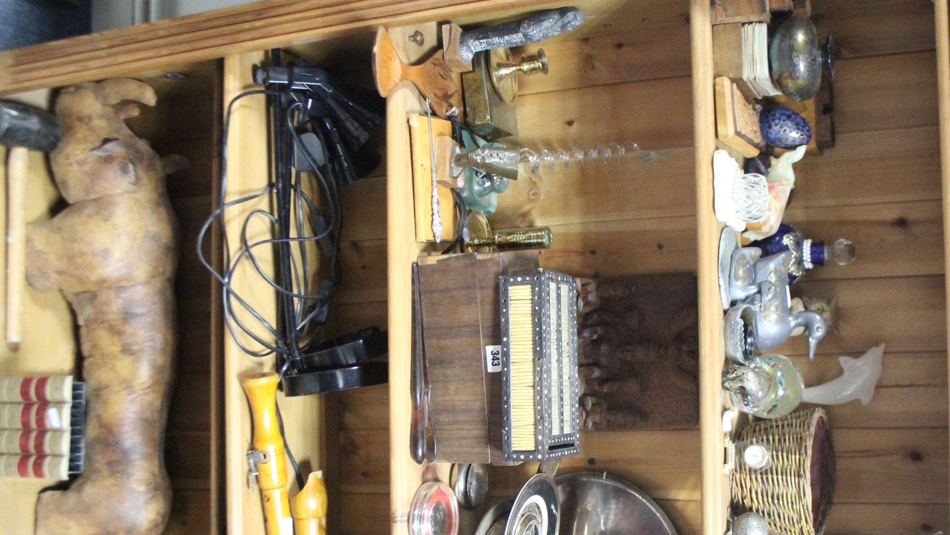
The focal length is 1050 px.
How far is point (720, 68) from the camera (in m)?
1.281
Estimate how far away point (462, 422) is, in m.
1.356
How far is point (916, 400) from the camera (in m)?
1.396
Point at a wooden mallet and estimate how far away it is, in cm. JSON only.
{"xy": [18, 147], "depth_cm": 154.5}
